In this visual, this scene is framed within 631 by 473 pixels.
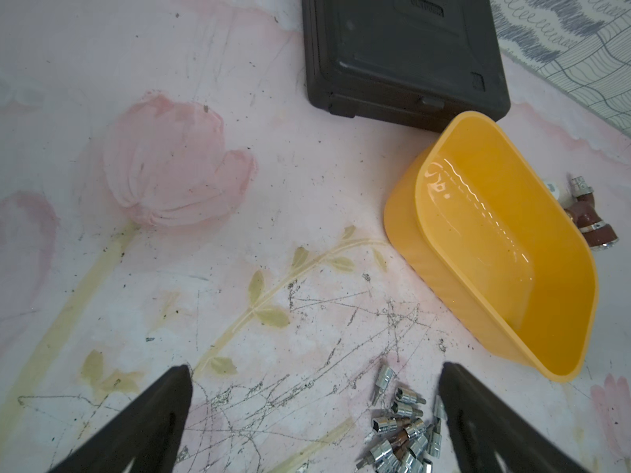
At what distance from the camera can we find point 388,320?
264mm

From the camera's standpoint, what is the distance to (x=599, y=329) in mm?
395

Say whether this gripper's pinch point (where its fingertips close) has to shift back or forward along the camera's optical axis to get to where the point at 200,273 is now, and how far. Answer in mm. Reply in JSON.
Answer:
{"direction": "forward", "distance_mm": 111}

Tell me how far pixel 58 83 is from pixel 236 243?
0.167 metres

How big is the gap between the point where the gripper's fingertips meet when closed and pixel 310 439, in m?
0.160

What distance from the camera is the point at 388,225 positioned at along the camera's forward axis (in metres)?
0.266

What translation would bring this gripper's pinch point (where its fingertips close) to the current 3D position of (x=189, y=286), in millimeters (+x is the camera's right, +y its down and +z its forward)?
(-96, -13, 107)

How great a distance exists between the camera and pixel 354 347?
0.245 meters

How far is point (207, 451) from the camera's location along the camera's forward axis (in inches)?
7.48

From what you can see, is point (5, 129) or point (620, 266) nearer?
point (5, 129)

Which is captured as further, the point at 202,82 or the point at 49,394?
the point at 202,82

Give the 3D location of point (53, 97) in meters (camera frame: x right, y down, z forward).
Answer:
(-0.189, -0.094, 0.190)

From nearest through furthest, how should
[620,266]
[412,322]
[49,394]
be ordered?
[49,394]
[412,322]
[620,266]

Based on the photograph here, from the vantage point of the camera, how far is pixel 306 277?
9.41 inches

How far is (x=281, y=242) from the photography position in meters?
0.236

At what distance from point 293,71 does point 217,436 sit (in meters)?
0.307

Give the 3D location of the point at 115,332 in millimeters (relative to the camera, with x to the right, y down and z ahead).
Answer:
(-136, 61, 182)

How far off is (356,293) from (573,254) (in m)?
0.271

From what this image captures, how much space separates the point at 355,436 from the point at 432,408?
0.088 metres

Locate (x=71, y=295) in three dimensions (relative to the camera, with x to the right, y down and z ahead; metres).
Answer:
(-0.161, 0.036, 0.176)

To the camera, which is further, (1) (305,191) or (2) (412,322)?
(2) (412,322)

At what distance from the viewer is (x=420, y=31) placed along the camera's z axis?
0.846ft

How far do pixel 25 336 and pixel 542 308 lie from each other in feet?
1.564

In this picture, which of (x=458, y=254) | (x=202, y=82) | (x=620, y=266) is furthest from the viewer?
(x=620, y=266)

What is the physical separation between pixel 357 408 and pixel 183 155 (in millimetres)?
251

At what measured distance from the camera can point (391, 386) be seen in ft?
0.828

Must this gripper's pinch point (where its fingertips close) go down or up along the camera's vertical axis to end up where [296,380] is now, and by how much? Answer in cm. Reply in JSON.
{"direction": "down", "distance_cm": 6.3}
